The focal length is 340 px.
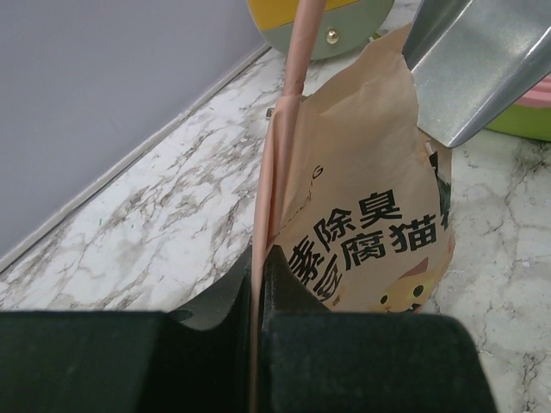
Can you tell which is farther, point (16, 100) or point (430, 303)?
point (16, 100)

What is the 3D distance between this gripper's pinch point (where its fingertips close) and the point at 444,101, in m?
0.135

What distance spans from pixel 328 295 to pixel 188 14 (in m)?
0.576

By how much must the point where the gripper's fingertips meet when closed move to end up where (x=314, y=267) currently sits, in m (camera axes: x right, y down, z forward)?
(0.025, 0.009, 0.019)

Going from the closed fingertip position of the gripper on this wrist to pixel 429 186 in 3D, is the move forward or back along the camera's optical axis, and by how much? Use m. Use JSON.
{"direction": "forward", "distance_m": 0.026}

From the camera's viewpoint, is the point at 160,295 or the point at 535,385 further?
the point at 160,295

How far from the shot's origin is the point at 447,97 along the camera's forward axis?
7.40 inches

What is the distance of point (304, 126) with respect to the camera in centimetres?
11.9

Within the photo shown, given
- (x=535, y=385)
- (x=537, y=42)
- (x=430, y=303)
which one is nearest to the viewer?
(x=537, y=42)

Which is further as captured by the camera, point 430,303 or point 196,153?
point 196,153

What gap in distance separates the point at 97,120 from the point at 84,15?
0.501 feet

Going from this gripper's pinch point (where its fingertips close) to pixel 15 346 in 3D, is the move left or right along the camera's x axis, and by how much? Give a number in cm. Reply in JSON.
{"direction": "left", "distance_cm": 1.7}

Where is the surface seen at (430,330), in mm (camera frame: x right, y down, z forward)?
(15, 12, 32)

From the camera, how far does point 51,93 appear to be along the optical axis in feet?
1.608

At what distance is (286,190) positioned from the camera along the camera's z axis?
0.119 meters

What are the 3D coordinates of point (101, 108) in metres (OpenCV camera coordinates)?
(-0.291, -0.167, 0.548)

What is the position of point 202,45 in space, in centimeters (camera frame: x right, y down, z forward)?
(-14.0, -30.6, 61.9)

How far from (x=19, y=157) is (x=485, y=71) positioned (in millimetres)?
593

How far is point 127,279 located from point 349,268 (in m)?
0.359

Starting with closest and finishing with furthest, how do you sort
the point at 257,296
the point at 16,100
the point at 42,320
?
the point at 42,320 → the point at 257,296 → the point at 16,100

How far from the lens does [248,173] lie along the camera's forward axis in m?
0.500

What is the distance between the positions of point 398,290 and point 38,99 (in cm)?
54.3

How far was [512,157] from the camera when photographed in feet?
1.303

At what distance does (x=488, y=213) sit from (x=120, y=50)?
56.7 cm

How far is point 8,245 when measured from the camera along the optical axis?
0.544 m

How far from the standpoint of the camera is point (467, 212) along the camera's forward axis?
1.227 ft

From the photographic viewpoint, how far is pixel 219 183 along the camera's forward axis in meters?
0.504
